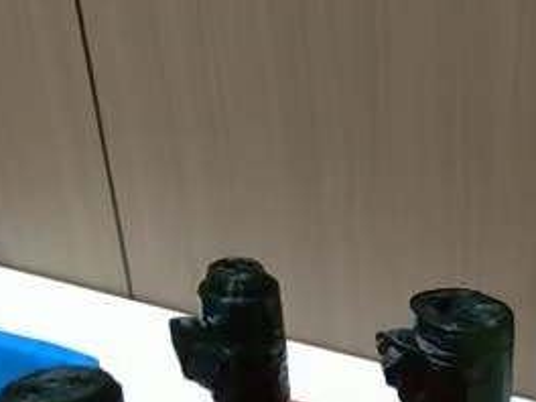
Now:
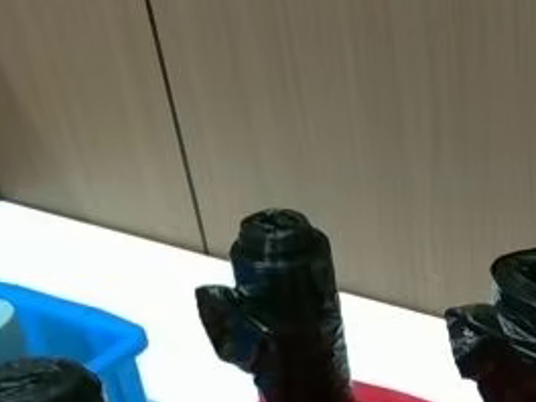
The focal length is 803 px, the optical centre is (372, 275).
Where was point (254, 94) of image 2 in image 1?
[188, 157]
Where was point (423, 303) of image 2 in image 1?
[334, 342]
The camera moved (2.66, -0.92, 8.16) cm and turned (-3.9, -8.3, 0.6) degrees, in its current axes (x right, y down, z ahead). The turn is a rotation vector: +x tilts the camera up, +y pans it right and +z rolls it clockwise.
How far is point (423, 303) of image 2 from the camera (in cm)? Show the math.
In image 1: (334, 342)
Lens distortion: small
Corrected for the turn = (334, 342) rotated by (3.9, 8.3, -0.6) degrees = (451, 287)
Disparity in x = 451 - 423 = 28 px
Pixels from centre = 451 - 372 = 79 px
Depth = (focal length × move right - pixels from centre × move ahead) / disparity = (803 × 2.66 - 79 × 8.16) / 28 = (2135.98 - 644.64) / 28 = 1491.34 / 28 = 53.3 cm
